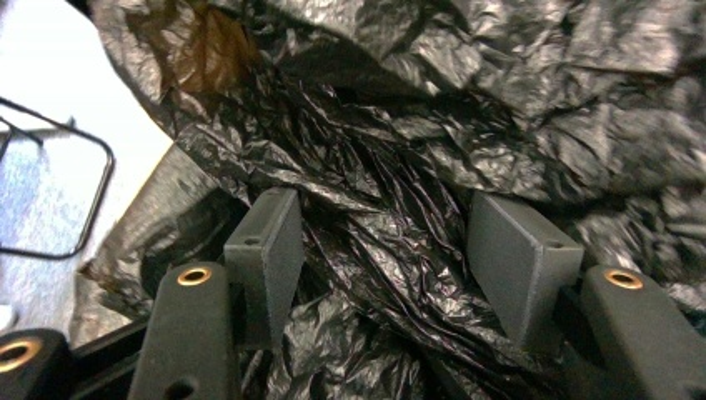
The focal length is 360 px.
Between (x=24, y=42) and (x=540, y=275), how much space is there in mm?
2322

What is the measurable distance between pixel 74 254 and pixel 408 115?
59.20 inches

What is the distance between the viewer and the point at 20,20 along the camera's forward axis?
169.6cm

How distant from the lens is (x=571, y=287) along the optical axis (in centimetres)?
7.7

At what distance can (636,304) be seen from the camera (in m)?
0.064

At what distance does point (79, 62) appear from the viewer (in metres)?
1.517

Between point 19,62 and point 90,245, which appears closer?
point 90,245

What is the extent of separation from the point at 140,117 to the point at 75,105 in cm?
35.4

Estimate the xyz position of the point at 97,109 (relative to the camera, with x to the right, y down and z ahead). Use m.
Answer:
(-1.008, -0.360, 1.415)

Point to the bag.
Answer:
(375,167)

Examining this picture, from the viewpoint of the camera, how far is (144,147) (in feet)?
4.265

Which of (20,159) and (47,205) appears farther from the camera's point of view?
(20,159)

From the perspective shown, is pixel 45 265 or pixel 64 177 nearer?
pixel 45 265

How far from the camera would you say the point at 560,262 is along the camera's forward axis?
0.248 ft

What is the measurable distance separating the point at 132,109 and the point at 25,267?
2.224 feet

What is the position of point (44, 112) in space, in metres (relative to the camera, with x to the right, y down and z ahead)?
(-1.278, -0.364, 1.485)

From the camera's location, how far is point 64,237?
4.185ft

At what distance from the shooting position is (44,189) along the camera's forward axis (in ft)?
4.481
